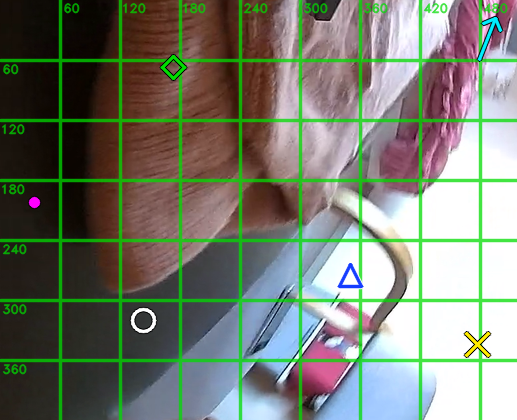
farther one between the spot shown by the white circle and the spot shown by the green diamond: The spot shown by the white circle.
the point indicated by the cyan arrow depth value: 2.4 metres.
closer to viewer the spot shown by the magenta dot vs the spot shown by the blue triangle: The spot shown by the magenta dot.
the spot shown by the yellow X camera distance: 2.3 metres.
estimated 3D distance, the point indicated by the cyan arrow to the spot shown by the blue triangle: 2.1 metres.
